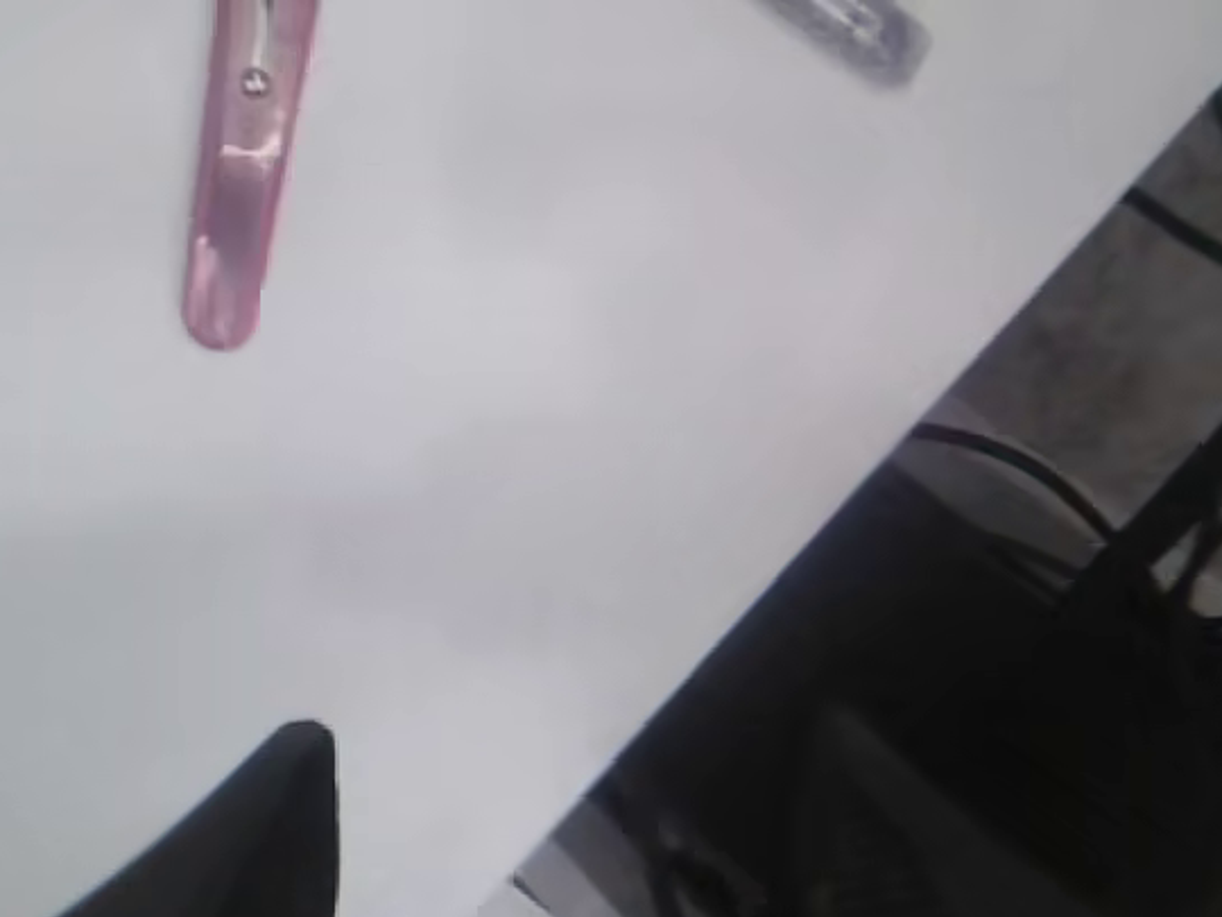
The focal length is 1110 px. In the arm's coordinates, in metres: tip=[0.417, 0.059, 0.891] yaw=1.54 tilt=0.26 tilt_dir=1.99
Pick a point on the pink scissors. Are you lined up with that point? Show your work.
Pink scissors: pixel (261, 35)
Going straight down, the gripper lands at: (422, 495)
Offset right in the picture ≈ -0.029 m
Offset up in the picture ≈ 0.094 m
Picture right, in the arm's axes = (cos(yaw), sin(yaw)) = (cos(1.54), sin(1.54)) = (0.031, 1.000)
Picture up, in the arm's axes = (-sin(yaw), cos(yaw)) = (-1.000, 0.031)
Move = offset right × picture right + offset up × picture up = -0.029 × (0.031, 1.000) + 0.094 × (-1.000, 0.031) = (-0.095, -0.026) m
New position = tip + move = (0.417, 0.059) + (-0.095, -0.026) = (0.322, 0.033) m
Length of the move = √((-0.095)² + (-0.026)²) = 0.098 m
Lined up (within 0.02 m)? 0.098 ≥ 0.02, so no
